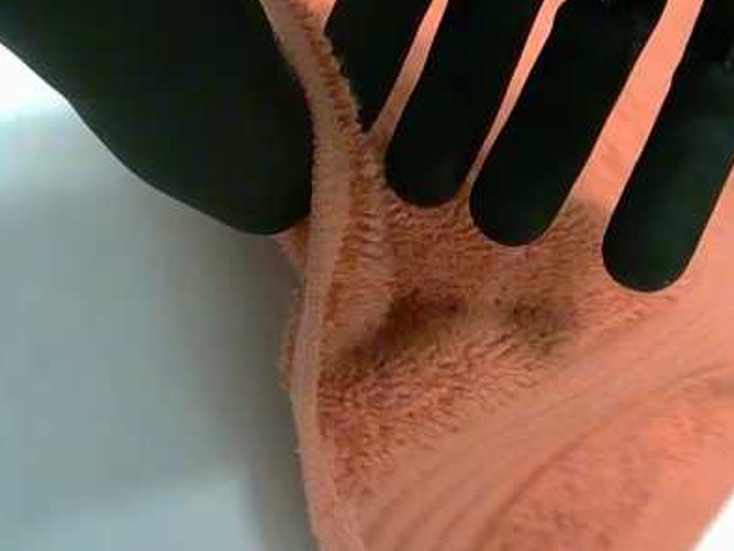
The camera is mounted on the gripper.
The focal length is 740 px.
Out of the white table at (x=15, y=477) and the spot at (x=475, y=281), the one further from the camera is the spot at (x=475, y=281).
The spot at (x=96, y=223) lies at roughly 13.5 cm from the camera.
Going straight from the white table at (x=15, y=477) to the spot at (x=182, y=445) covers 2.5 cm.
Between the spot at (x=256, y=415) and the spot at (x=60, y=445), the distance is 3.3 cm.
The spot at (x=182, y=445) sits 12.9 cm from the camera.
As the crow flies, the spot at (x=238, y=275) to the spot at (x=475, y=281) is 5.9 cm.
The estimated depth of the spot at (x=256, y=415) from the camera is 13.6 cm.
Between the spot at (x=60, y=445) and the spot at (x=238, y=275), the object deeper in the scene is the spot at (x=238, y=275).
